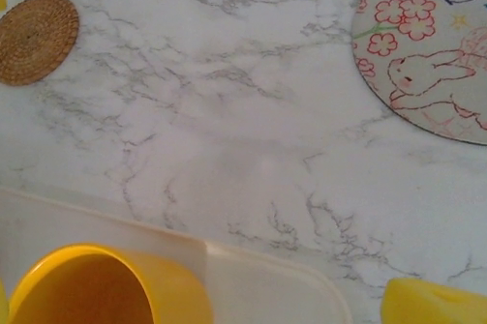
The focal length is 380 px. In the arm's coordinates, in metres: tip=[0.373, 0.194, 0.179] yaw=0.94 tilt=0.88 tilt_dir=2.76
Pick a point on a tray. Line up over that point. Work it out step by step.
Tray: at (283, 317)
Spot straight below the gripper: (270, 307)
Offset right in the image ≈ 0.007 m
Offset up in the image ≈ -0.005 m
Image right, in the arm's axes = (cos(yaw), sin(yaw)) = (cos(0.94), sin(0.94)) = (0.590, 0.808)
Image up, in the arm's axes = (-sin(yaw), cos(yaw)) = (-0.808, 0.590)
Move = offset right × image right + offset up × image up = 0.007 × (0.590, 0.808) + (-0.005) × (-0.808, 0.590) = (0.008, 0.003) m
Target = tip + move = (0.373, 0.194) + (0.008, 0.003) = (0.381, 0.197) m
Length of the move = √(0.008² + 0.003²) = 0.009 m
Already lined up (within 0.02 m)? 0.009 < 0.02, so yes
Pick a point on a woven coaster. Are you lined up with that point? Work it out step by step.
Woven coaster: at (33, 37)
Spot straight below the gripper: (270, 307)
Offset right in the image ≈ -0.214 m
Offset up in the image ≈ 0.250 m
Image right, in the arm's axes = (cos(yaw), sin(yaw)) = (cos(0.94), sin(0.94)) = (0.590, 0.808)
Image up, in the arm's axes = (-sin(yaw), cos(yaw)) = (-0.808, 0.590)
Move = offset right × image right + offset up × image up = -0.214 × (0.590, 0.808) + 0.250 × (-0.808, 0.590) = (-0.328, -0.025) m
Target = tip + move = (0.373, 0.194) + (-0.328, -0.025) = (0.045, 0.169) m
Length of the move = √((-0.328)² + (-0.025)²) = 0.329 m
Lined up (within 0.02 m)? 0.329 ≥ 0.02, so no
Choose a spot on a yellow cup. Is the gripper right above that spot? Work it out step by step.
Yellow cup: at (98, 310)
Spot straight below the gripper: (270, 307)
Offset right in the image ≈ -0.106 m
Offset up in the image ≈ -0.002 m
Image right, in the arm's axes = (cos(yaw), sin(yaw)) = (cos(0.94), sin(0.94)) = (0.590, 0.808)
Image up, in the arm's axes = (-sin(yaw), cos(yaw)) = (-0.808, 0.590)
Move = offset right × image right + offset up × image up = -0.106 × (0.590, 0.808) + (-0.002) × (-0.808, 0.590) = (-0.061, -0.087) m
Target = tip + move = (0.373, 0.194) + (-0.061, -0.087) = (0.312, 0.107) m
Length of the move = √((-0.061)² + (-0.087)²) = 0.106 m
Lined up (within 0.02 m)? 0.106 ≥ 0.02, so no
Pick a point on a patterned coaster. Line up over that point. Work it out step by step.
Patterned coaster: at (427, 24)
Spot straight below the gripper: (270, 307)
Offset right in the image ≈ 0.125 m
Offset up in the image ≈ 0.184 m
Image right, in the arm's axes = (cos(yaw), sin(yaw)) = (cos(0.94), sin(0.94)) = (0.590, 0.808)
Image up, in the arm's axes = (-sin(yaw), cos(yaw)) = (-0.808, 0.590)
Move = offset right × image right + offset up × image up = 0.125 × (0.590, 0.808) + 0.184 × (-0.808, 0.590) = (-0.075, 0.210) m
Target = tip + move = (0.373, 0.194) + (-0.075, 0.210) = (0.298, 0.404) m
Length of the move = √((-0.075)² + 0.210²) = 0.223 m
Already lined up (within 0.02 m)? 0.223 ≥ 0.02, so no
